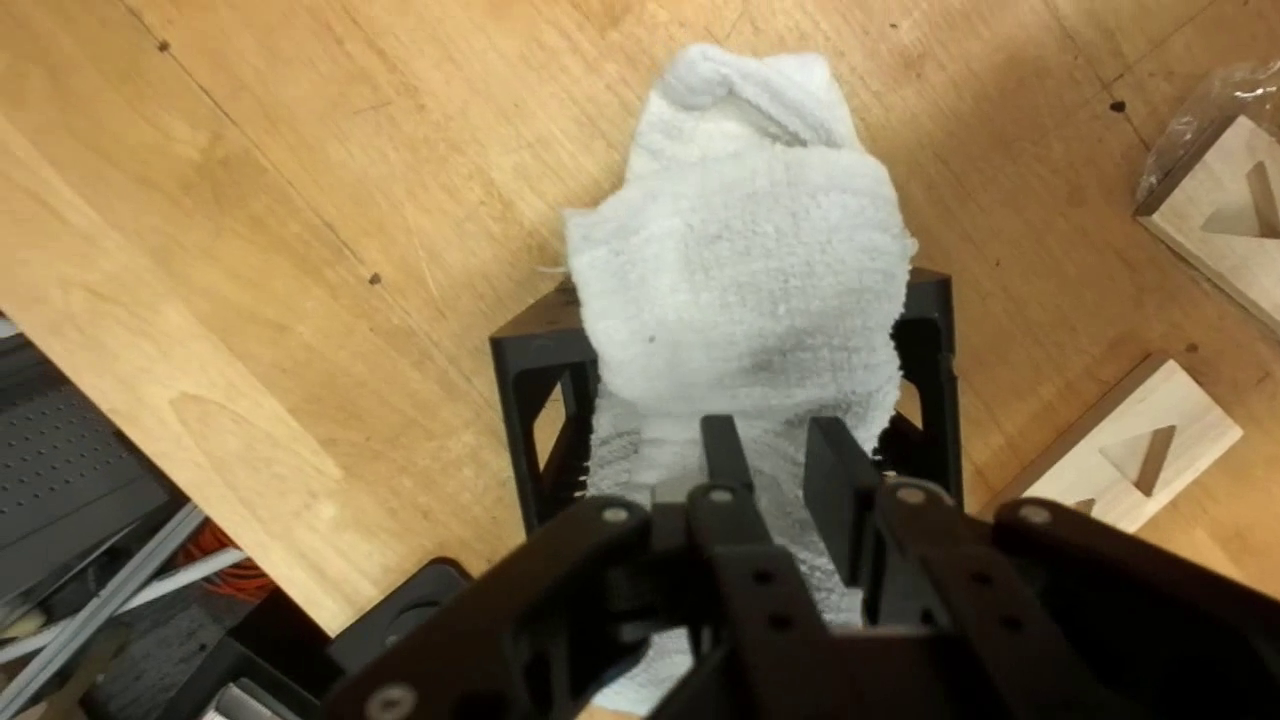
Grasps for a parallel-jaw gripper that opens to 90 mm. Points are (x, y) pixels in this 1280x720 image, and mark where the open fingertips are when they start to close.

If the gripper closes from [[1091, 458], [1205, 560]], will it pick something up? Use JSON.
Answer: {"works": false, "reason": "finger_hits_object"}

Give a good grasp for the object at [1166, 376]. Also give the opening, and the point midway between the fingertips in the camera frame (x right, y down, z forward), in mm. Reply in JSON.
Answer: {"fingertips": [[1062, 508], [1204, 371]], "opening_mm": 89, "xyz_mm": [232, 37, 348]}

